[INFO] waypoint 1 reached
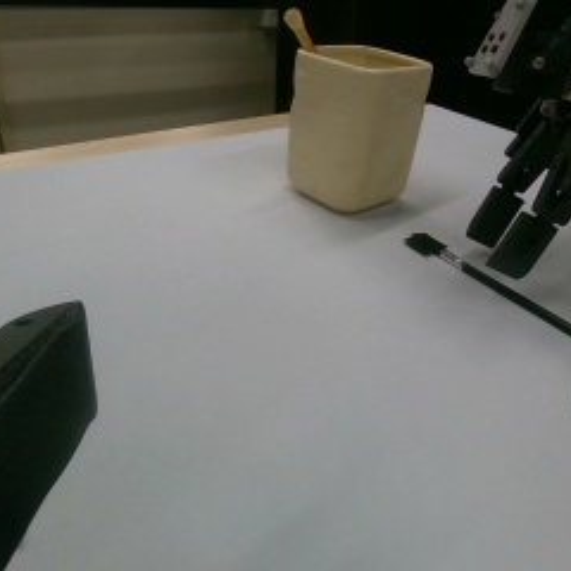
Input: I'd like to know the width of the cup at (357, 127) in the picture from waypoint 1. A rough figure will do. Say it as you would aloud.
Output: ten centimetres
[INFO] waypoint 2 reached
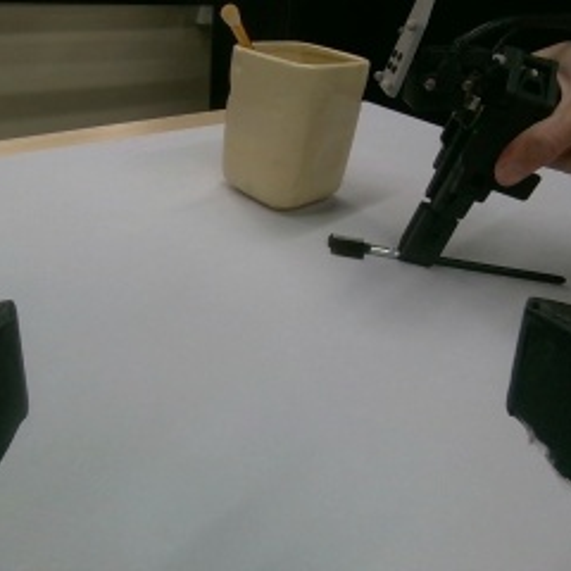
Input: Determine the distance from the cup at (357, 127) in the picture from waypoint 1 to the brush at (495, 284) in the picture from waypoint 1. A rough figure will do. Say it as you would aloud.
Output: fourteen centimetres
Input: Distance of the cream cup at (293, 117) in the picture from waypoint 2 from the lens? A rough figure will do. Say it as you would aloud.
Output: thirty-six centimetres
